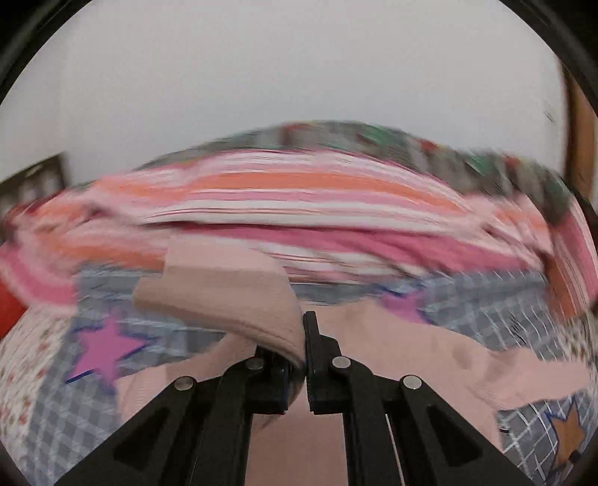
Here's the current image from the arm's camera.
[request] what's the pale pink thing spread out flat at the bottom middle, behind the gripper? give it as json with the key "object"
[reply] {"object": "long-sleeved top"}
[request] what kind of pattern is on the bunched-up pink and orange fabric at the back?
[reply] stripes
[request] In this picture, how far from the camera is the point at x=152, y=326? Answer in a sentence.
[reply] The point at x=152, y=326 sits about 289 mm away.
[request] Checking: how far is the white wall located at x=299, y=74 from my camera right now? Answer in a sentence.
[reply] The camera is 387 mm from the white wall located at x=299, y=74.
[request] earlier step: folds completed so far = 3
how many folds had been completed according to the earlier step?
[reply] 3 folds
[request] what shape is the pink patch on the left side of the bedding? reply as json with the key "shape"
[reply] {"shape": "star"}
